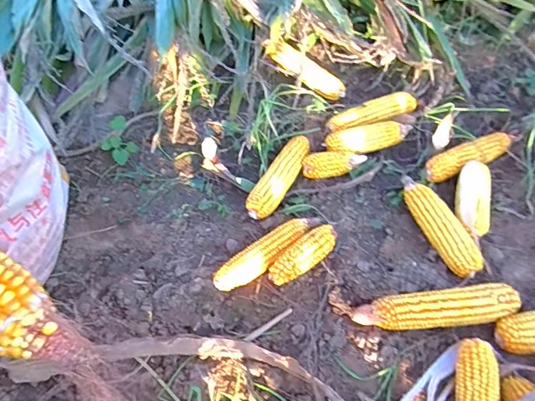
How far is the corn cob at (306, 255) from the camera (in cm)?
62.2
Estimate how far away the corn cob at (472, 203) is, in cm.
67.7
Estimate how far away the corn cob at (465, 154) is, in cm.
75.4
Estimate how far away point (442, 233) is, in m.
0.63
